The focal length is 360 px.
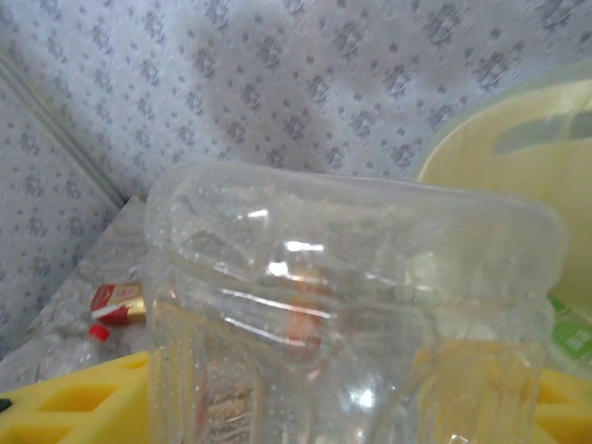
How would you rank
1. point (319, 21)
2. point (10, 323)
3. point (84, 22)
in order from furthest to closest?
point (10, 323)
point (84, 22)
point (319, 21)

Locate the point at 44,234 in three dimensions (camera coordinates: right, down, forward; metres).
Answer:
(-0.552, 0.026, 0.782)

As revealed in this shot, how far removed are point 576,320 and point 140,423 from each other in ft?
1.53

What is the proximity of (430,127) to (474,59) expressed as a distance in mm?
109

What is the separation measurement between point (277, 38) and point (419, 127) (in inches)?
9.53

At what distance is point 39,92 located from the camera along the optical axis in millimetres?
726

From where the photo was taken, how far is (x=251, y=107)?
604 mm

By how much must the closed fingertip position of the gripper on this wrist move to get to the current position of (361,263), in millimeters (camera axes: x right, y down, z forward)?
(27, -17, 66)

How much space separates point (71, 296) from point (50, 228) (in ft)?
0.57

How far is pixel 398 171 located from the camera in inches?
24.08

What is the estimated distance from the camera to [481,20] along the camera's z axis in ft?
1.35

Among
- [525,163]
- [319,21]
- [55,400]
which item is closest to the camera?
[55,400]

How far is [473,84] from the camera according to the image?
0.47 metres

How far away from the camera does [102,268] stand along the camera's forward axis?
75.9cm

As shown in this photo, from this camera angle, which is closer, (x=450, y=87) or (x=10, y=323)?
(x=450, y=87)

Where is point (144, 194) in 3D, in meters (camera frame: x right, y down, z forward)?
(-0.383, -0.070, 0.903)

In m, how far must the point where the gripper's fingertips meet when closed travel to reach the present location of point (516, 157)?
0.31

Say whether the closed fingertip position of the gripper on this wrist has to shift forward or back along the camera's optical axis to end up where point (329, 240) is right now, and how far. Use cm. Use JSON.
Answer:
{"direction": "forward", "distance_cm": 7.0}

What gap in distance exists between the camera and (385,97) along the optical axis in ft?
1.70

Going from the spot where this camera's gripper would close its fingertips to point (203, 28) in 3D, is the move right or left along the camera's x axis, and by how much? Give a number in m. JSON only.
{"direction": "left", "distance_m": 0.138}

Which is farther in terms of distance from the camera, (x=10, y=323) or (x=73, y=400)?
(x=10, y=323)

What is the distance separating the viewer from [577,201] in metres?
0.34

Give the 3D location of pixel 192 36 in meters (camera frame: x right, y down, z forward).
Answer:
(-0.156, -0.278, 0.536)

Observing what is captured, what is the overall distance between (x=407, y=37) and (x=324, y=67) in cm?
11.9

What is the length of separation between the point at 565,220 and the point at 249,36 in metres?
0.45

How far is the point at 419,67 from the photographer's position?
1.543 ft

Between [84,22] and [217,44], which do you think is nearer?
[217,44]
